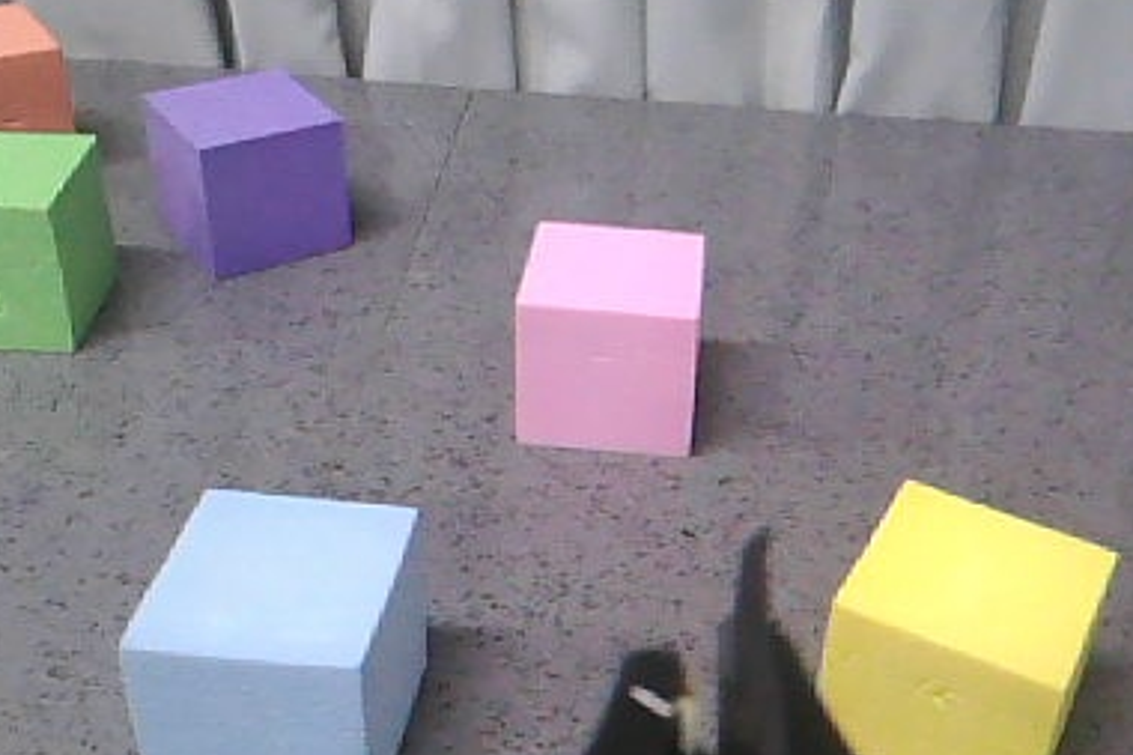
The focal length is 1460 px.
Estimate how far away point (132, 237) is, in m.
0.625
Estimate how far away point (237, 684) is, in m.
0.355
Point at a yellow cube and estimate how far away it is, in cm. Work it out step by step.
Location: (964, 619)
Edge pixels: (829, 615), (1071, 700)
Apparent size = sqrt((1071 - 829)**2 + (700 - 615)**2) = 256 px
True size ~ 6.2 cm
Depth = focal length * true size / apparent size = 1460 * 6.2 / 256 = 35.4 cm
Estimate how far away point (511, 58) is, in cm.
78.5
